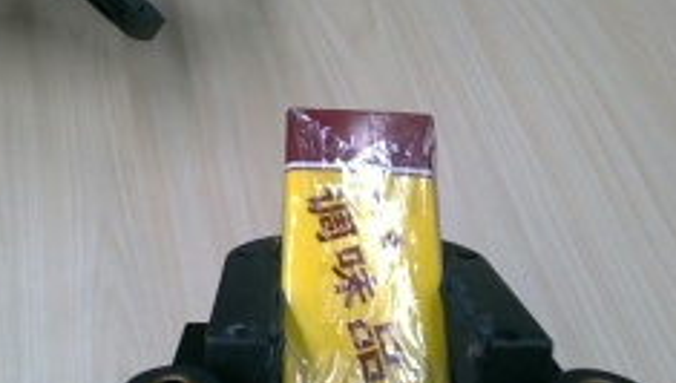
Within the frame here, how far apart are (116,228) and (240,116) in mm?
100

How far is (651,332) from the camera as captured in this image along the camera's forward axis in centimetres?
31.7

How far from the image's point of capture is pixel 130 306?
31.1 centimetres

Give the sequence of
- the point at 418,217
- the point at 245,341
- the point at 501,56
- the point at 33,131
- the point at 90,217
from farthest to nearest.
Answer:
the point at 501,56, the point at 33,131, the point at 90,217, the point at 418,217, the point at 245,341

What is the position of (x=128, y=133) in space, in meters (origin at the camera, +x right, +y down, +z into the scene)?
(-0.126, -0.034, 0.367)

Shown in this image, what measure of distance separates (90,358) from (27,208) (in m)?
0.098

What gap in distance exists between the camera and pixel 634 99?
0.394 meters

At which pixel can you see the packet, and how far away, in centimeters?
(361, 315), 8.7 centimeters

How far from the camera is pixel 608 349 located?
1.021 ft

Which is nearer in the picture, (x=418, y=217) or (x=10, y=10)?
(x=418, y=217)

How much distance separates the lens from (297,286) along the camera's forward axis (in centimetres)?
8.9

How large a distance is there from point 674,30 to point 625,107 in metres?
0.077

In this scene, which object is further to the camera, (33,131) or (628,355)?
(33,131)

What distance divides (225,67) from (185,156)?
7.0 cm

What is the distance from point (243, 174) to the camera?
1.167 feet

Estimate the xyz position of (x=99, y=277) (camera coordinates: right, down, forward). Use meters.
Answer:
(-0.126, 0.045, 0.318)

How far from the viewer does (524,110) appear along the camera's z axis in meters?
0.386

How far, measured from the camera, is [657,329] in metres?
0.318
